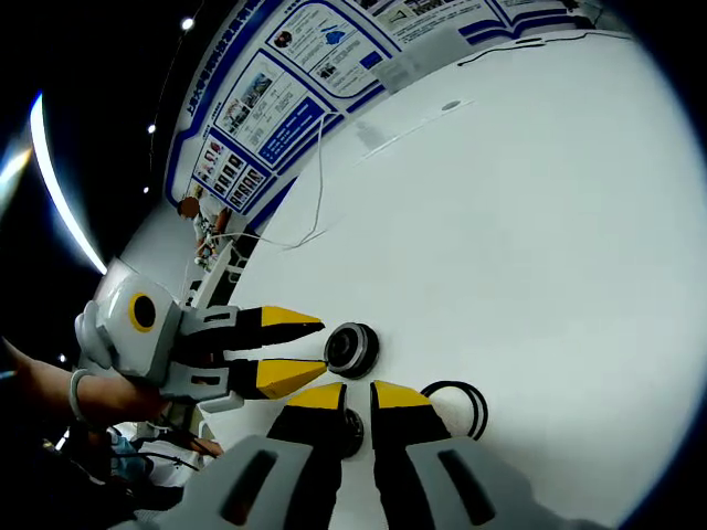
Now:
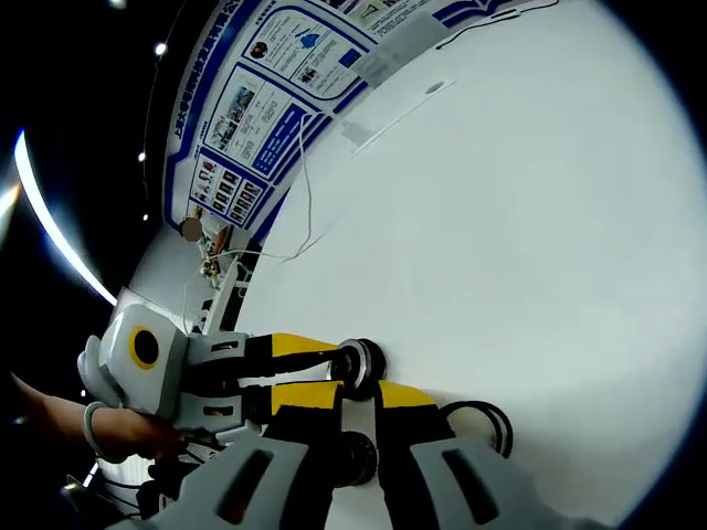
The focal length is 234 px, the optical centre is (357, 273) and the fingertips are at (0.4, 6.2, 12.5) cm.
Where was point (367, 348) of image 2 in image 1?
[364, 331]
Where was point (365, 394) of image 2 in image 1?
[357, 372]
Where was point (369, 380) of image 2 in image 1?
[363, 360]
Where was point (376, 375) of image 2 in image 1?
[370, 357]
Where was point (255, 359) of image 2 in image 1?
[246, 330]
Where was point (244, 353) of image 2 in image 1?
[235, 323]
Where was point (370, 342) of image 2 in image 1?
[367, 327]
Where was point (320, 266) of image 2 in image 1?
[324, 257]
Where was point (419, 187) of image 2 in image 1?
[426, 196]
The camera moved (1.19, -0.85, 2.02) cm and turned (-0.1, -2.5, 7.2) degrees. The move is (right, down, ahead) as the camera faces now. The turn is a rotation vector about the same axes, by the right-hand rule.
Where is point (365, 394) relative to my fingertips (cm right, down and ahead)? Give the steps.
Match in image 1: (357, 372)
Lens distortion: too large to triangulate
Depth by eye ≈ 13.6 cm
Right of the camera ≈ 0.5 cm
Down from the camera ≈ 7.8 cm
Offset = (right, down, depth) - fingertips = (0.5, 7.8, 13.6) - (0.4, 6.2, 12.5) = (0.1, 1.6, 1.1) cm
Would closing now pinch that exact spot? maybe
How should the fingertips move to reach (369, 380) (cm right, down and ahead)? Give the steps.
Match in image 1: (363, 360)
Lens distortion: too large to triangulate
Depth by eye ≈ 13.3 cm
Right of the camera ≈ 0.7 cm
Down from the camera ≈ 6.6 cm
Offset = (right, down, depth) - fingertips = (0.7, 6.6, 13.3) - (0.4, 6.2, 12.5) = (0.3, 0.4, 0.8) cm
Would closing now pinch that exact spot? maybe
